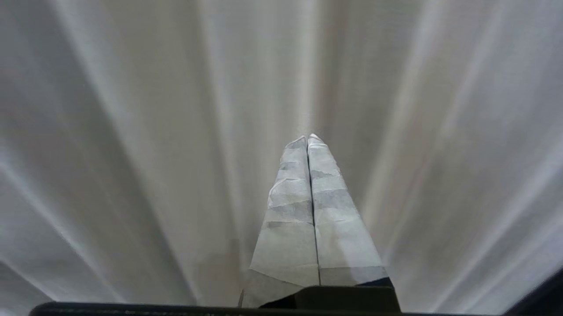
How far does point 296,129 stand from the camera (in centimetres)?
34.6

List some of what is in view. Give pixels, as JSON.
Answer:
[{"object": "curtains", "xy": [440, 131]}]

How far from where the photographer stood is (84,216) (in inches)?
15.35
